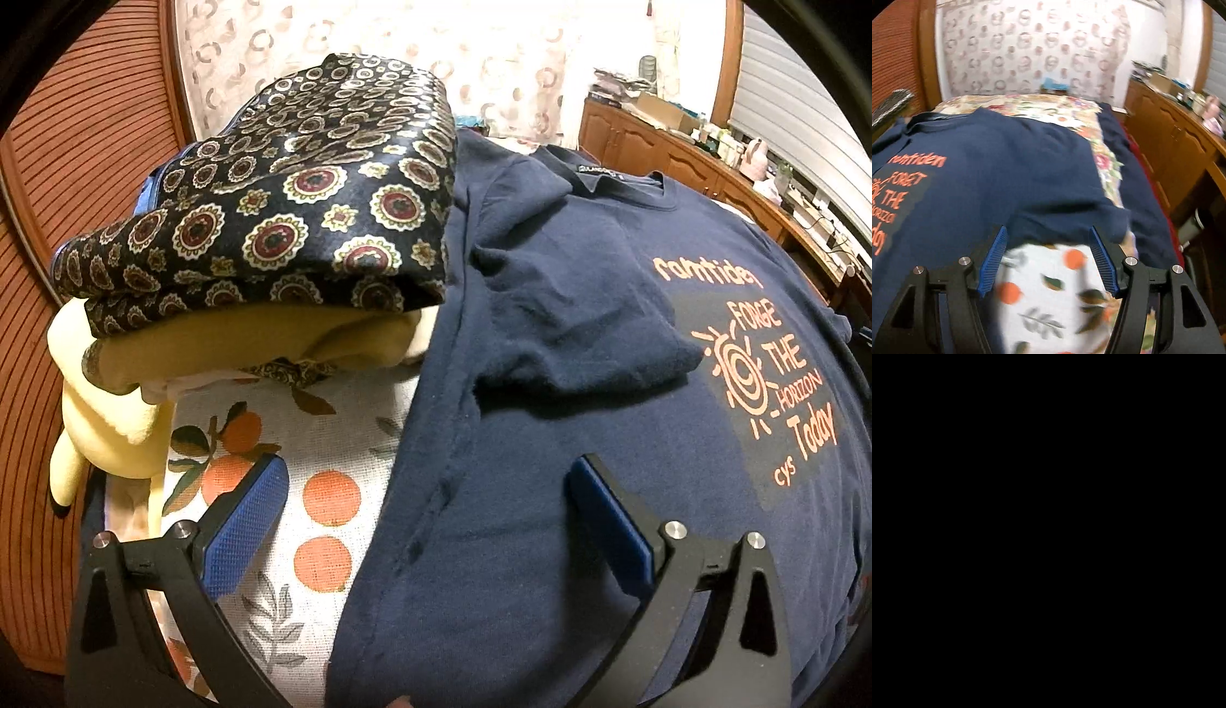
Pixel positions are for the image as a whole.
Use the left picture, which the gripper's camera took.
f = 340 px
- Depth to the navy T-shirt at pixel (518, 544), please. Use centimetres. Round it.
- I'd say 9 centimetres.
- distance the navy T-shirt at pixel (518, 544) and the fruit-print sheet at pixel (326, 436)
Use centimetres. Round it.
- Close to 8 centimetres.
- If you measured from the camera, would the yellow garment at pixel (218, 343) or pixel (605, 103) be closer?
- Closer: the yellow garment at pixel (218, 343)
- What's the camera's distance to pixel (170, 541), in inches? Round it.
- Maybe 2 inches.
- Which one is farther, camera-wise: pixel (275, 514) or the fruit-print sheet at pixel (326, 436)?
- The fruit-print sheet at pixel (326, 436) is deeper.
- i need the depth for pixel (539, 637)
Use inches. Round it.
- 3 inches or so.
